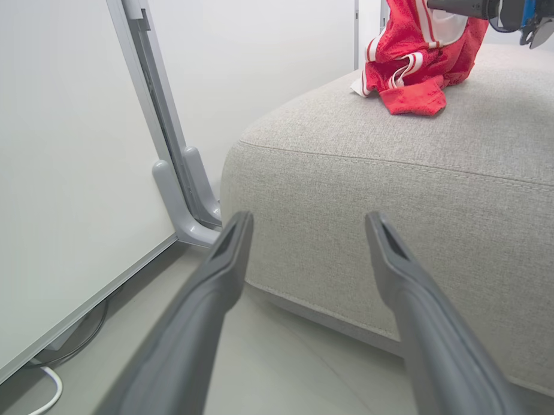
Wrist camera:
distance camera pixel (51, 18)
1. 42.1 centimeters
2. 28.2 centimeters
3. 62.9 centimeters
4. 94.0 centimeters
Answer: 1
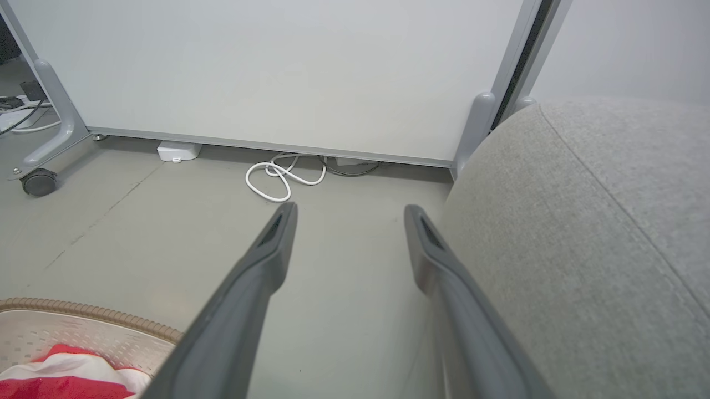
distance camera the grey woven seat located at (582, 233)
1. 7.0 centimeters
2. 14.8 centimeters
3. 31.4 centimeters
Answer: 2
